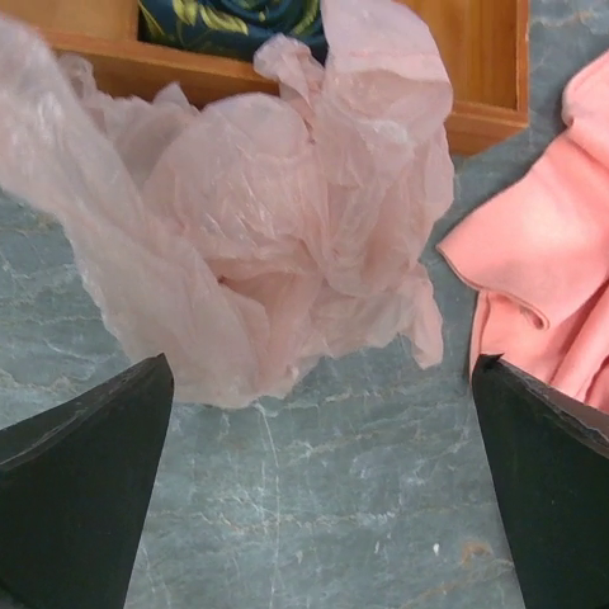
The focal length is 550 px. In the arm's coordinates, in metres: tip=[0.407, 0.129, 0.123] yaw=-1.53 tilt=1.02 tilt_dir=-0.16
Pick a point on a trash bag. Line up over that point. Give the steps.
Trash bag: pixel (245, 209)
Where the gripper would land: (293, 367)
Offset right in the image ≈ -0.020 m
Offset up in the image ≈ 0.044 m
Image right, in the arm's axes = (cos(yaw), sin(yaw)) = (cos(-1.53), sin(-1.53)) = (0.041, -0.999)
Image up, in the arm's axes = (-sin(yaw), cos(yaw)) = (0.999, 0.041)
Move = offset right * image right + offset up * image up = -0.020 * (0.041, -0.999) + 0.044 * (0.999, 0.041) = (0.043, 0.022) m
Goal = tip + move = (0.407, 0.129) + (0.043, 0.022) = (0.450, 0.151) m
Distance to move = sqrt(0.043^2 + 0.022^2) = 0.048 m
Lined up already (within 0.02 m)? 0.048 >= 0.02, so no
